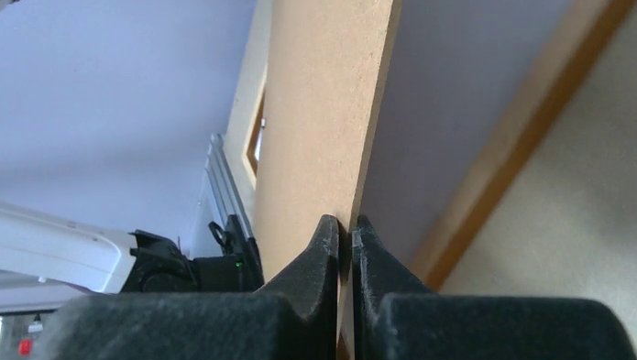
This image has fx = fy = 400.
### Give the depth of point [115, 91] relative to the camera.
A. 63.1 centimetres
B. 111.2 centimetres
A

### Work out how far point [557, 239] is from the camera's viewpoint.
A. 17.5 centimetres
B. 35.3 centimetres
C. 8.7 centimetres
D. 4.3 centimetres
A

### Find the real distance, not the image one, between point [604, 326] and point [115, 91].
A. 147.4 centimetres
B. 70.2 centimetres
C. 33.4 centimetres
B

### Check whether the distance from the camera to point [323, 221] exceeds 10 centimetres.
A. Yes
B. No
A

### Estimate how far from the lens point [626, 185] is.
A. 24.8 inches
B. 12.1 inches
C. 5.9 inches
C

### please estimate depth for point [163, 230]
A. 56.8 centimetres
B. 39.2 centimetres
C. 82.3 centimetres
C

